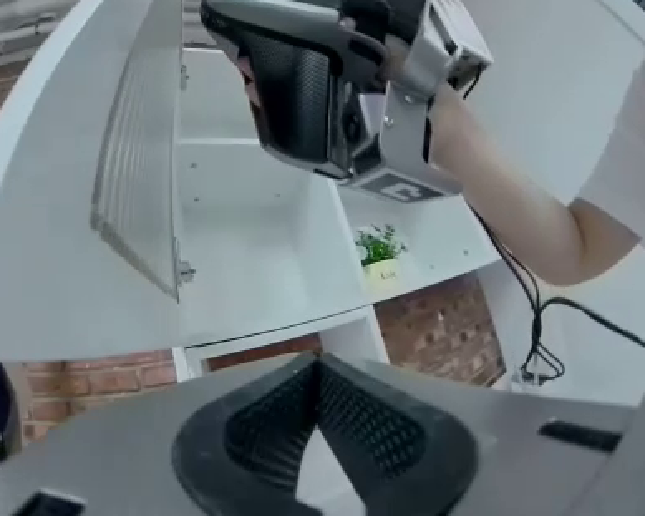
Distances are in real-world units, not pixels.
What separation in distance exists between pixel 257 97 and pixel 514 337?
42.93 inches

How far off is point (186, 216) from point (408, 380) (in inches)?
24.08

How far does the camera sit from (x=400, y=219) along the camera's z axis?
2.720ft

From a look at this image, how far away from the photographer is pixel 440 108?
143 millimetres

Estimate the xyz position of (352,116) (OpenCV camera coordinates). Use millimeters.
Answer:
(18, -81, 130)

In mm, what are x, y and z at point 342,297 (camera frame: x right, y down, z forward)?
(37, 74, 466)

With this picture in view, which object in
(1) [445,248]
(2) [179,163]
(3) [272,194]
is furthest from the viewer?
(1) [445,248]

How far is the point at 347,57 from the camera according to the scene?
119 millimetres

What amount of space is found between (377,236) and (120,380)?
0.720 m

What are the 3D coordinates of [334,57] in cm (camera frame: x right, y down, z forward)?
(0.8, -11.7, 12.0)

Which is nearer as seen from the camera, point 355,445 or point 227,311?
point 355,445

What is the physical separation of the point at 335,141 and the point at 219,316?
0.492 m

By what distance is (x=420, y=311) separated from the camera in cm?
83.5

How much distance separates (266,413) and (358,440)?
35 millimetres

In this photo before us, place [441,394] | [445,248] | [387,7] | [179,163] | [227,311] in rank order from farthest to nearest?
[445,248]
[227,311]
[179,163]
[387,7]
[441,394]

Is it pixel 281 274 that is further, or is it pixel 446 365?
pixel 446 365

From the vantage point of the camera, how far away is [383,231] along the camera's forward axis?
66.0 centimetres

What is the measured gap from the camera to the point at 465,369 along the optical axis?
83.9 centimetres

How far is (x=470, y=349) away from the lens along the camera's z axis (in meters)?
0.879

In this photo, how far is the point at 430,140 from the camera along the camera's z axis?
12.7 cm

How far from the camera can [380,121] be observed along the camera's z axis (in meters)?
0.119

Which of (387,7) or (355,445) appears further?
(387,7)

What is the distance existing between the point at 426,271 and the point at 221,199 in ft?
2.105
